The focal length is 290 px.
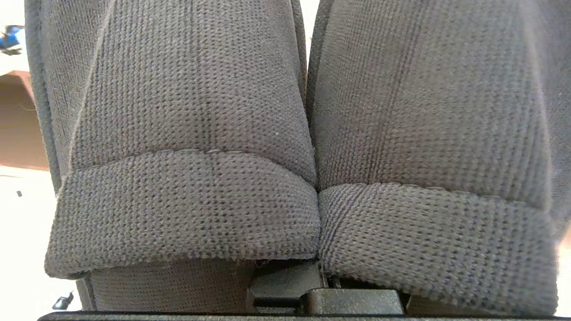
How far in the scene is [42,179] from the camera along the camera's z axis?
1.008 metres
